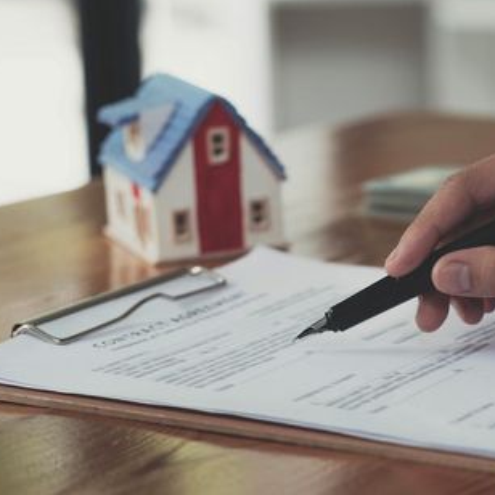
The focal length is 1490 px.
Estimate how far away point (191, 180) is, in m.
1.271
